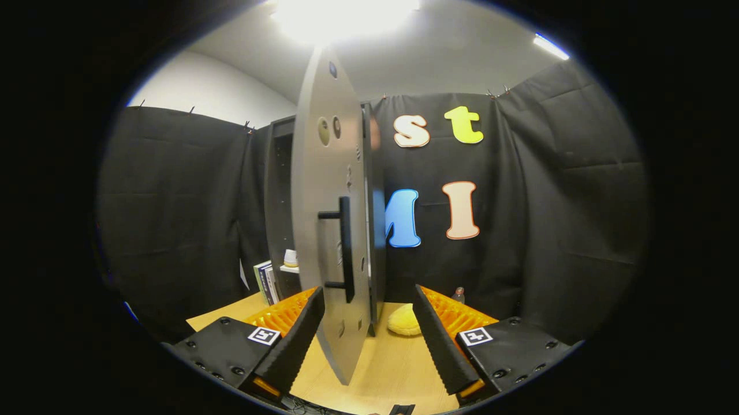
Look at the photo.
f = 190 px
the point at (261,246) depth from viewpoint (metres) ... 1.030
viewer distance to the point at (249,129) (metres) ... 1.060
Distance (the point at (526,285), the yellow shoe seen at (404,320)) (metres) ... 0.571
